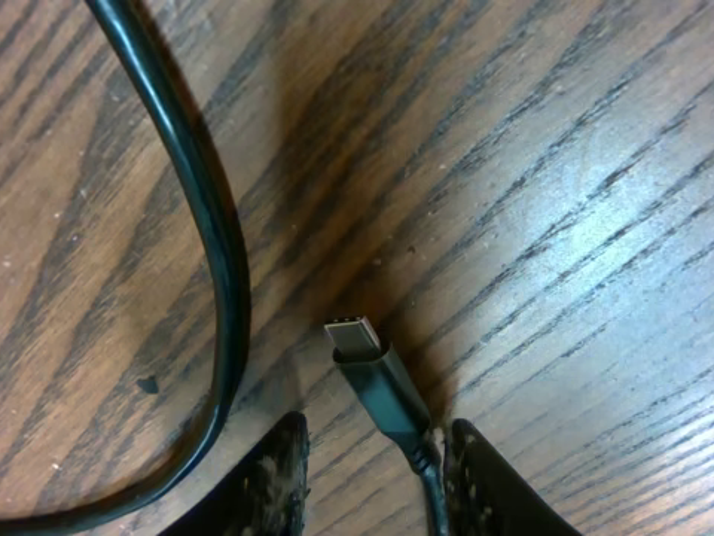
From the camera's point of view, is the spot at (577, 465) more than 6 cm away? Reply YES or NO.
YES

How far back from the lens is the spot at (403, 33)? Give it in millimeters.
Around 67 mm

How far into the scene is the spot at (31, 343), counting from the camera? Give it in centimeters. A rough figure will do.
Around 10 cm

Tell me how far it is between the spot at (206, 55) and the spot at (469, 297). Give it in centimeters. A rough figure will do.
Around 6 cm

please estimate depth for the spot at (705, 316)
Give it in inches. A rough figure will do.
Around 3 in

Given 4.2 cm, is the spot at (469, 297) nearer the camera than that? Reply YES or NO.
NO

